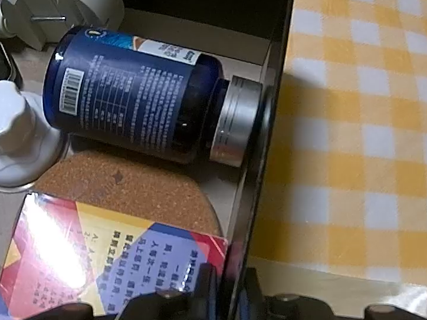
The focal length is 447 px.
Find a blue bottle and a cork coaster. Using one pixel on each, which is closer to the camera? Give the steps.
Blue bottle: at (137, 95), depth ≈ 17.9 cm
Cork coaster: at (125, 190), depth ≈ 20.1 cm
Depths: 17.9 < 20.1
Answer: blue bottle
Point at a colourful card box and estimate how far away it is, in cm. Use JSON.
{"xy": [101, 266], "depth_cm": 16.4}
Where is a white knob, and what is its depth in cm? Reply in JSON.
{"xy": [7, 125], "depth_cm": 18.5}
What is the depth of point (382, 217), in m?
0.24
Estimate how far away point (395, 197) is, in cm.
24.5
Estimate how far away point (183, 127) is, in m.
0.18
